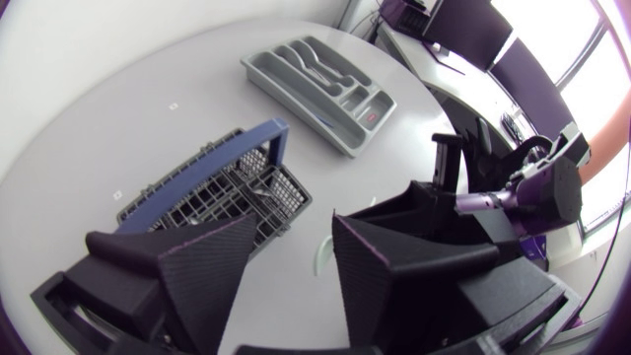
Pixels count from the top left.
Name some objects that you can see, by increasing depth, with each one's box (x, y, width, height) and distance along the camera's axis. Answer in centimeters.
dishwasher cutlery basket: [116, 118, 196, 132]; 27.7 cm
gray cutlery tray: [241, 36, 155, 122]; 56.9 cm

